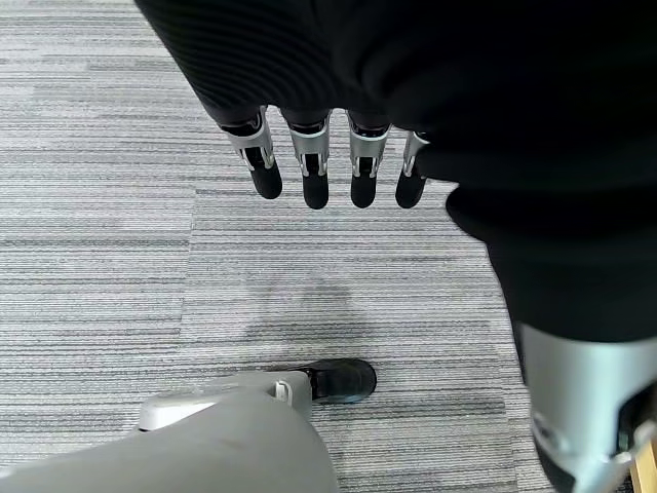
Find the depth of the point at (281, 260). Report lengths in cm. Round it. Around 58 centimeters.
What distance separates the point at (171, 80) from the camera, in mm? The camera is 675 millimeters from the point at (171, 80).
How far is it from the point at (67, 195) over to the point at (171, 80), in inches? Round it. Best guess: 12 inches.
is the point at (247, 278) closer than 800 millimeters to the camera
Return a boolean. True
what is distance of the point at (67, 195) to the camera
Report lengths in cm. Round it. The point at (67, 195) sits about 59 centimeters away.
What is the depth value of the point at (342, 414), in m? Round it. It's about 0.52 meters away.
